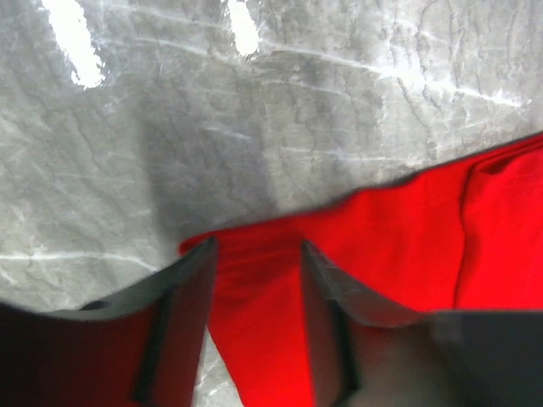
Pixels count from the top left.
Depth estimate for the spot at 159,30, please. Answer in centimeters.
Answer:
~10.8 cm
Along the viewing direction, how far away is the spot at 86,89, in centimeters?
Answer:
~11.1 cm
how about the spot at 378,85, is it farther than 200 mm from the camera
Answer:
no
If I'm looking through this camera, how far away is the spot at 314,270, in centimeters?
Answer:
~10.7 cm
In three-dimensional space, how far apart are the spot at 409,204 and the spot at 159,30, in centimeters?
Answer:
~13.3 cm
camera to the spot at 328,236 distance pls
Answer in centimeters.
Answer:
~16.4 cm
